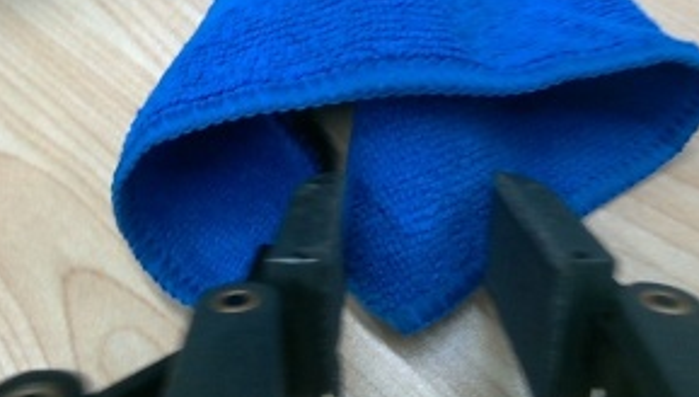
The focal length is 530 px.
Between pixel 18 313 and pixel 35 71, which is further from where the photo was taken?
pixel 35 71

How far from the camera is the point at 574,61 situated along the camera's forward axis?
88 millimetres

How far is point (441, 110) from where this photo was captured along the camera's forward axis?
9.7 cm

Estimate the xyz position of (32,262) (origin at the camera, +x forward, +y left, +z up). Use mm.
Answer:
(131, 77, -15)

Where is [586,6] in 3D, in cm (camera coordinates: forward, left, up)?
(11.3, -5.3, 4.3)

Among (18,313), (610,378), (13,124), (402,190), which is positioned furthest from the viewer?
(13,124)

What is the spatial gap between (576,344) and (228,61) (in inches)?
2.70

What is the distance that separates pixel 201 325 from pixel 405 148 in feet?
0.161

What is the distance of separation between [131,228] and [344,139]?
1.91 inches

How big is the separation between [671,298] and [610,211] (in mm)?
46

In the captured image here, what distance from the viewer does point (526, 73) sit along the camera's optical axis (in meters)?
0.087

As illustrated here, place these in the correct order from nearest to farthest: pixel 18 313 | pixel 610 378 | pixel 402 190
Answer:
1. pixel 610 378
2. pixel 402 190
3. pixel 18 313

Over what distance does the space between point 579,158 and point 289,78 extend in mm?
61

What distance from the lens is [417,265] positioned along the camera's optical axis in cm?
9.2

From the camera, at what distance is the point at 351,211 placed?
9.8 cm

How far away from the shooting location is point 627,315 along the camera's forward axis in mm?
62

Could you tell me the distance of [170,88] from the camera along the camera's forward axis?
8.8 cm

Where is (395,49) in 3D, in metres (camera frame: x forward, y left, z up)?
(0.085, -0.008, 0.024)

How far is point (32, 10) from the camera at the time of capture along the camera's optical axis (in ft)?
0.564

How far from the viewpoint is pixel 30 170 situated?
0.143 metres

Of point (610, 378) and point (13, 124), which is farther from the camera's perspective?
point (13, 124)

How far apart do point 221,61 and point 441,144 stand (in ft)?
0.135
